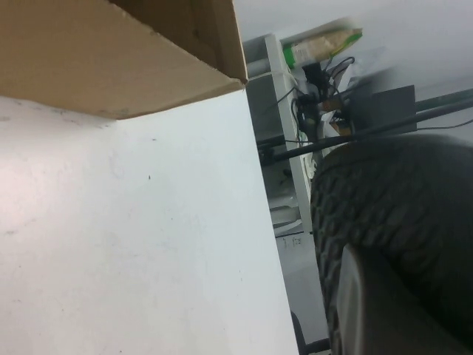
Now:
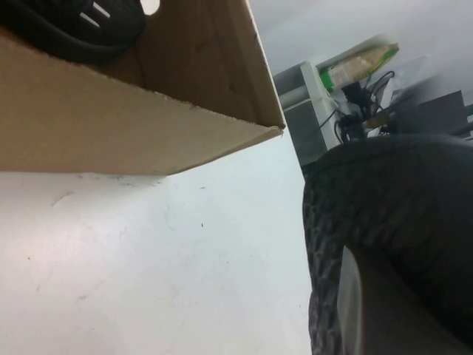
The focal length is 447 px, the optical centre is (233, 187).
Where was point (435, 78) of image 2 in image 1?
[391, 70]
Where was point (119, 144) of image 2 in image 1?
[66, 68]
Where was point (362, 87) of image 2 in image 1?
[322, 69]
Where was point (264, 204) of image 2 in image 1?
[215, 167]
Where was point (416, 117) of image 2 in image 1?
[369, 107]
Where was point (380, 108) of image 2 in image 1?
[336, 92]
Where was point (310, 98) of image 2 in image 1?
[270, 72]
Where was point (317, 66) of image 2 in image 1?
[281, 41]
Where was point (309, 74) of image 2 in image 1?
[272, 47]
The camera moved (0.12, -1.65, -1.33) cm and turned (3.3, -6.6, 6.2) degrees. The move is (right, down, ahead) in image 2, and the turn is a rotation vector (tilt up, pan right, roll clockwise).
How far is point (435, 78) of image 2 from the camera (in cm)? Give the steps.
Same point in image 1: (391, 70)
Lens distortion: small
Without the rotation = (391, 70) rotated by (-3.3, 6.6, -6.2) degrees = (436, 73)
Shift in y = 73 - 78 = -5 px, too small to triangulate
Depth by eye ≈ 191.5 cm
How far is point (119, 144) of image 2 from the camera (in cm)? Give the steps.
Same point in image 1: (66, 68)
Lens distortion: small
Without the rotation = (66, 68) rotated by (-3.3, 6.6, -6.2) degrees = (114, 114)
Shift in y = 114 - 144 = -30 px
Pixels from centre = 114 - 187 = -73 px
Depth = (focal length * move down - pixels from centre * move ahead) / shift = (447 * (-1.65) - (-73) * (-1.33)) / (-30) = (-737.55 - 97.09) / (-30) = -834.64 / (-30) = 27.8 cm
